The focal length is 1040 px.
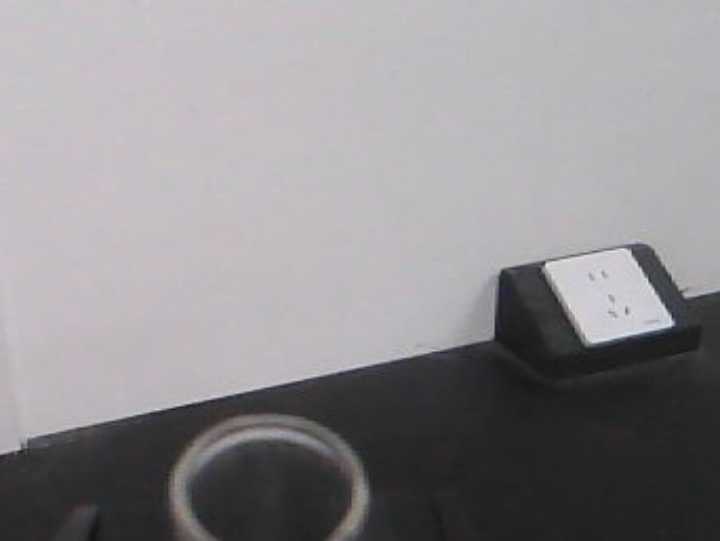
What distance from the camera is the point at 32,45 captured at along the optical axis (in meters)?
0.676

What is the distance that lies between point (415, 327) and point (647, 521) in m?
0.268

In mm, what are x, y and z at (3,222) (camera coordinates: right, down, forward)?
(-248, -34, 706)

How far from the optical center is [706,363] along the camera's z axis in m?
0.885

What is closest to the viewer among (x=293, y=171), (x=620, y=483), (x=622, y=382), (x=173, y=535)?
(x=173, y=535)

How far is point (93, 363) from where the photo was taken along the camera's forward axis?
77.3cm

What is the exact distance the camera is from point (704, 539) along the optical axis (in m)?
0.670

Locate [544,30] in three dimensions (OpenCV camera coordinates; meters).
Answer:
(0.142, -0.187, 0.839)

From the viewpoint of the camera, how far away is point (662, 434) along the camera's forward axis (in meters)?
0.783

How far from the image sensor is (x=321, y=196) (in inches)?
31.76

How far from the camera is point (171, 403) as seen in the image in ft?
2.666

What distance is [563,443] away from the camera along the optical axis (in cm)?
77.2

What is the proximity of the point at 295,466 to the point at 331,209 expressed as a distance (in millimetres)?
721

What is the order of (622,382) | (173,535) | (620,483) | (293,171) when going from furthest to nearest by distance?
(622,382), (293,171), (620,483), (173,535)

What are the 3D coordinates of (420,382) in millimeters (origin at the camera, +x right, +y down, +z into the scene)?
(49, 92, 856)

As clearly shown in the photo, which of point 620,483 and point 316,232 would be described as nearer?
point 620,483

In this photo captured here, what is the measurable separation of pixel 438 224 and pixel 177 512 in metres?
0.777

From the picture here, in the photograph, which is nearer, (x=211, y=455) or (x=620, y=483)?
(x=211, y=455)

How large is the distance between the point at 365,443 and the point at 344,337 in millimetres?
116

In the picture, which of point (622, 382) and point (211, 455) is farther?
point (622, 382)

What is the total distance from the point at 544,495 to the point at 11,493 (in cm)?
36.7

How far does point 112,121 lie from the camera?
716 mm

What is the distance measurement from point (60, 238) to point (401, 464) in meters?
0.293
